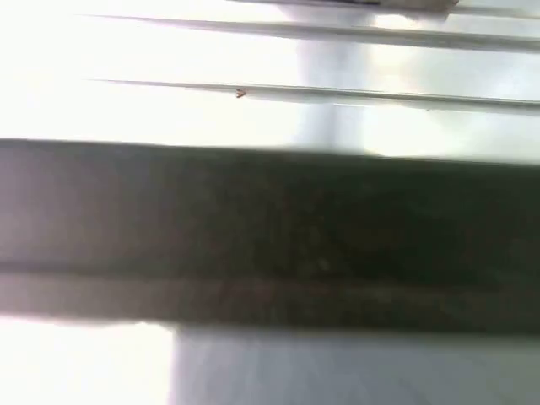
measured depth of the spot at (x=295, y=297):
7 inches.
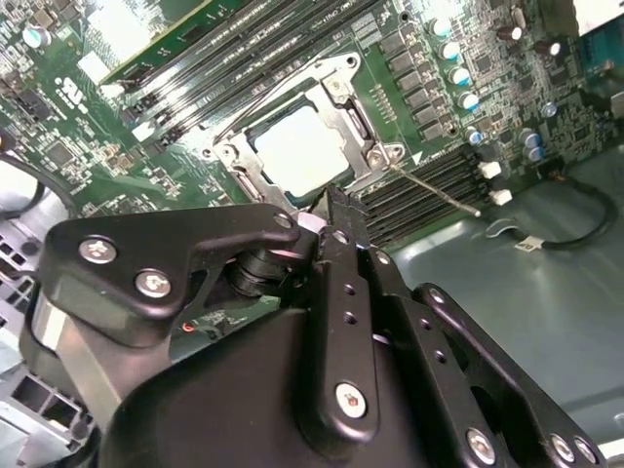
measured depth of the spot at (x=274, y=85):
8 inches.
